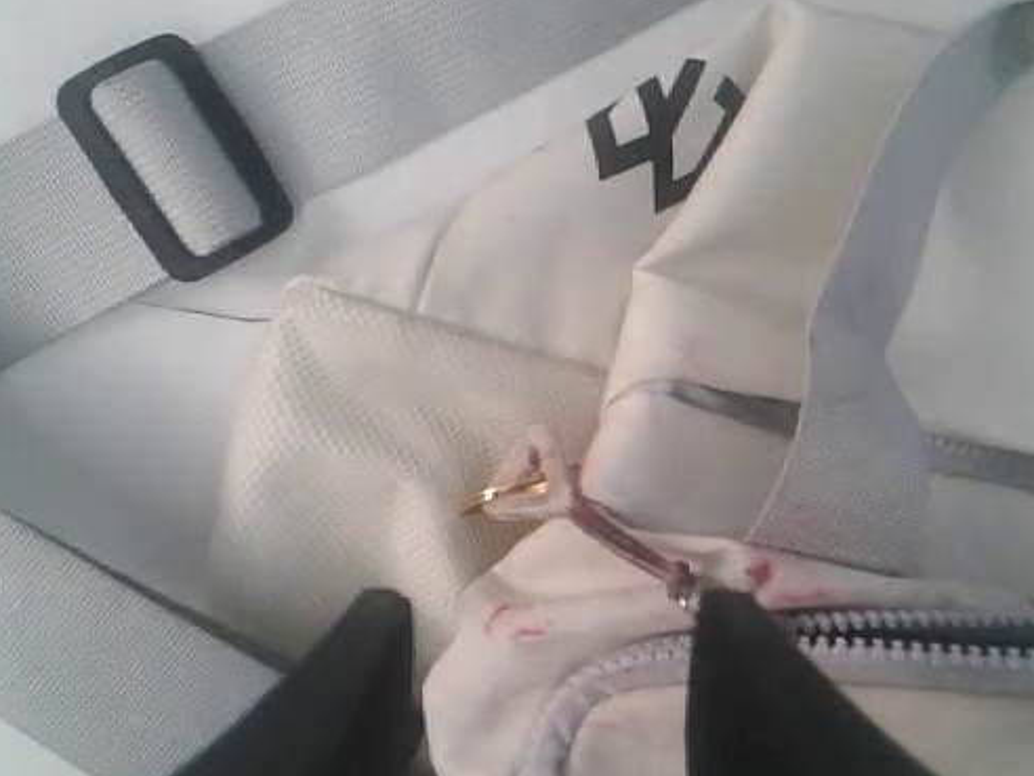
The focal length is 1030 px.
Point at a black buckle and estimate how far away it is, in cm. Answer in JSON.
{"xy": [173, 51], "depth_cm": 21.5}
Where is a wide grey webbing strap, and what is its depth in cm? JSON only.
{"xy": [850, 497], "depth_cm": 20.2}
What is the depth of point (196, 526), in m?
0.233
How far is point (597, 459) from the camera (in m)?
0.215
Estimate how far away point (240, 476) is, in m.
0.218
